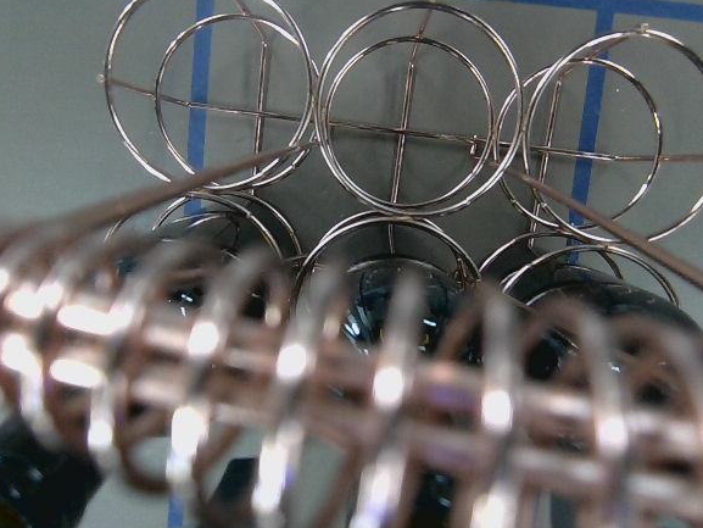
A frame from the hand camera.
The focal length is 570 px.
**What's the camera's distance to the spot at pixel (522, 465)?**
~0.099 m.

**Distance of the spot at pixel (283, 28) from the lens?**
~0.327 m.

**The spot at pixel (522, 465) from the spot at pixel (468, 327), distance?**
~0.100 m.

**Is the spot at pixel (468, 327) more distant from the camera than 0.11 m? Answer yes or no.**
Yes.

